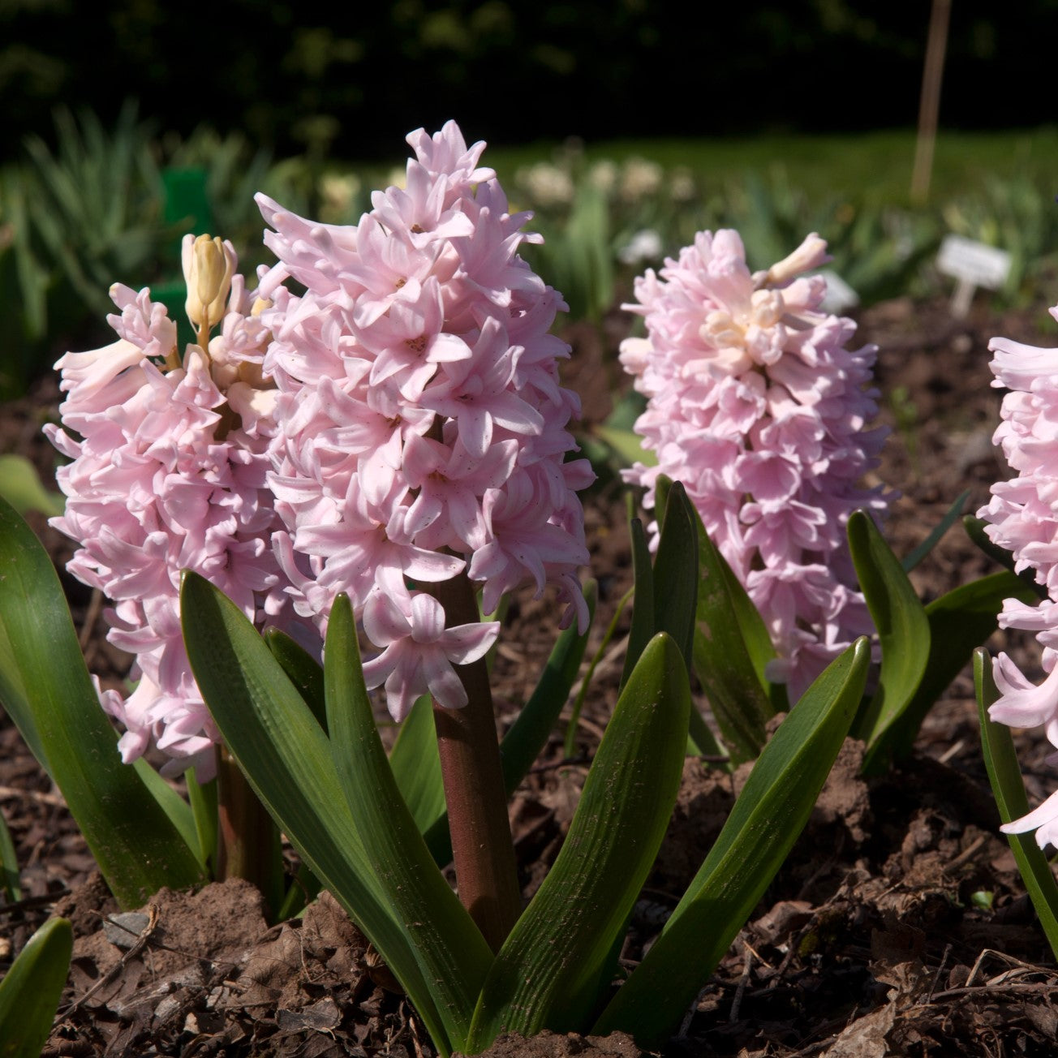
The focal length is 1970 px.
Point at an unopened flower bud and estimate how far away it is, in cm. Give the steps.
Pixel: (208, 278)
Edges: (205, 330), (208, 235)
Size in the image = √((208 − 205)² + (330 − 235)²) = 95 px
Physical size ≈ 2.6 cm
Distance from the camera = focal length × physical size / size in the image = 1970 × 2.6 / 95 = 53.9 cm
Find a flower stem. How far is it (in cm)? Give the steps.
Pixel: (475, 787)
Edges: (453, 581), (494, 949)
Size in the image = √((494 − 453)² + (949 − 581)²) = 370 px
Physical size ≈ 9.5 cm
Distance from the camera = focal length × physical size / size in the image = 1970 × 9.5 / 370 = 50.6 cm
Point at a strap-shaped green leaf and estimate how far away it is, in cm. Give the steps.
Pixel: (400, 836)
Edges: (337, 598), (466, 1033)
Size in the image = √((466 − 337)² + (1033 − 598)²) = 454 px
Physical size ≈ 11.0 cm
Distance from the camera = focal length × physical size / size in the image = 1970 × 11.0 / 454 = 47.7 cm
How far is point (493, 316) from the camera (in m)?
0.468
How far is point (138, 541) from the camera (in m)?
0.519
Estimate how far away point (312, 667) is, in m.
0.532
